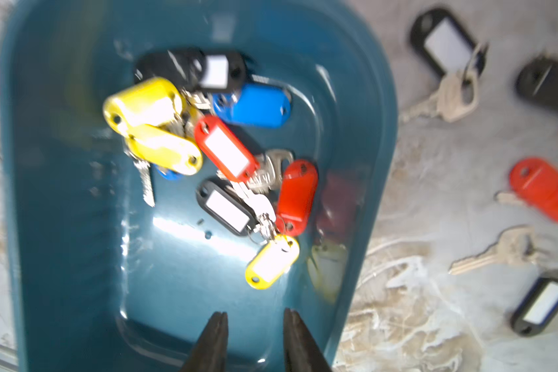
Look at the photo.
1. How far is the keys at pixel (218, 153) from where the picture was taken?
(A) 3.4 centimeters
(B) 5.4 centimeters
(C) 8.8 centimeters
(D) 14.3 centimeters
(D) 14.3 centimeters
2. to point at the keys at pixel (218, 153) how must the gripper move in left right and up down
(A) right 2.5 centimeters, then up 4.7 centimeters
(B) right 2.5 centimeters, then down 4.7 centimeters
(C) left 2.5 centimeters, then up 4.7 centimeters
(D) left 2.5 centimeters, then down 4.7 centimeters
(C) left 2.5 centimeters, then up 4.7 centimeters
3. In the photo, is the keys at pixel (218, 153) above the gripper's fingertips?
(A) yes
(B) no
(A) yes
